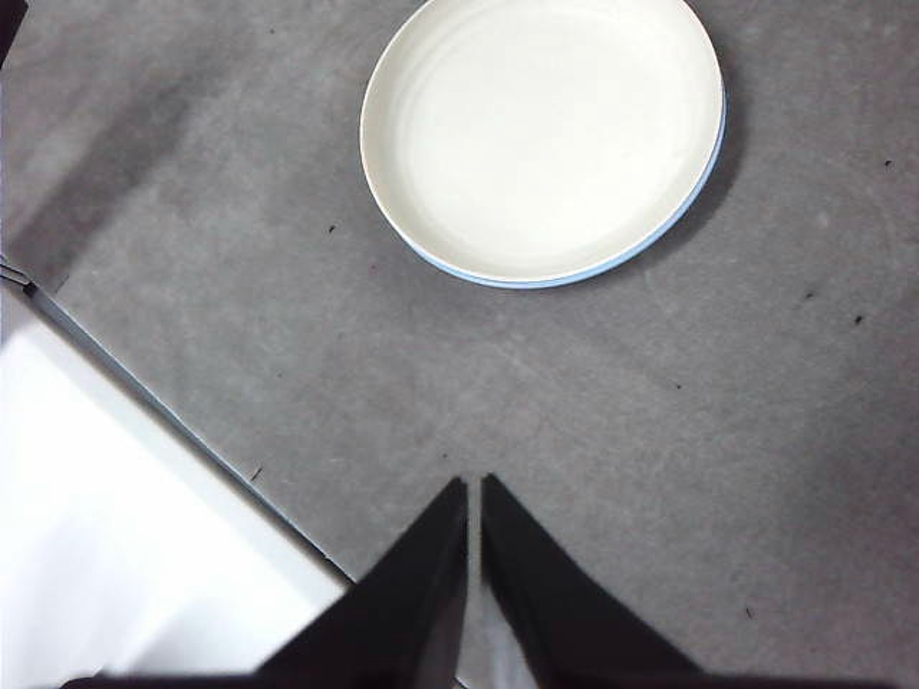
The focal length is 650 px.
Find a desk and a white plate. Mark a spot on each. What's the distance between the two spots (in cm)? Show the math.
Desk: at (718, 474), depth ≈ 31.0 cm
White plate: at (543, 129), depth ≈ 38.9 cm
Gap across the image ≈ 20.5 cm
Depth gap = 38.9 − 31.0 = 7.9 cm
Straight-line distance = √(gap across the image² + depth gap²) = √(20.5² + 7.9²) = 22.0 cm
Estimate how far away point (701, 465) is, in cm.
31.3
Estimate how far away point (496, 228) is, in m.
0.375
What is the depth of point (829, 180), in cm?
33.8
